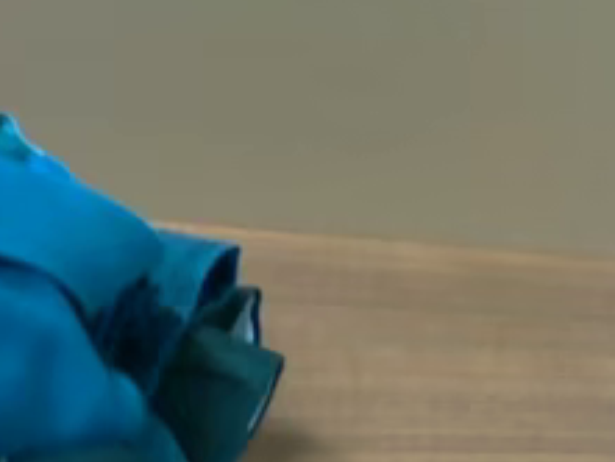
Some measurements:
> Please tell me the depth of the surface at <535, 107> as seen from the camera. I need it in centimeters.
About 61.9 centimeters from the camera.
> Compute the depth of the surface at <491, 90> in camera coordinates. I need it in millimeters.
The depth is 614 millimeters.
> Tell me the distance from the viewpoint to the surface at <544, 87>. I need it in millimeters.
Looks like 612 millimeters.
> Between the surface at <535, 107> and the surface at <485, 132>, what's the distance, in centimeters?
Somewhere around 4.0 centimeters.
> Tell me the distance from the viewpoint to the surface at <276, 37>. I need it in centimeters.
It's roughly 60.0 centimeters from the lens.
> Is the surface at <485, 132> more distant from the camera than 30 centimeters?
yes
